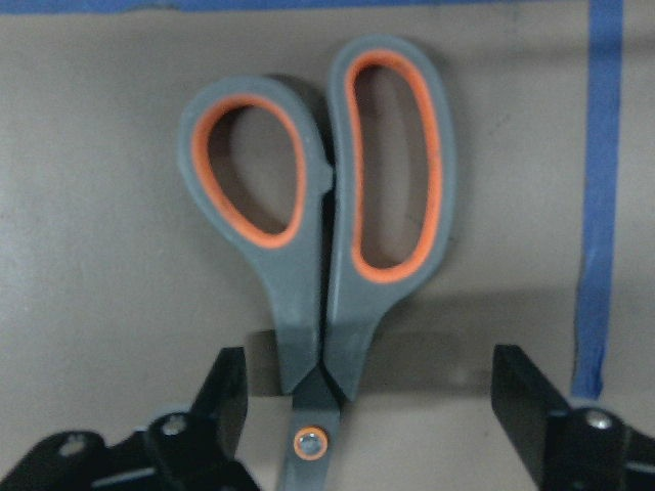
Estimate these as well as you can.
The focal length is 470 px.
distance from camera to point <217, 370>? 12.4 cm
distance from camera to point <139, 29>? 14.4 cm
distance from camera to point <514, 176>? 15.0 cm
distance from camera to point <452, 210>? 14.3 cm
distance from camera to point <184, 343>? 15.3 cm
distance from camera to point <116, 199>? 14.9 cm
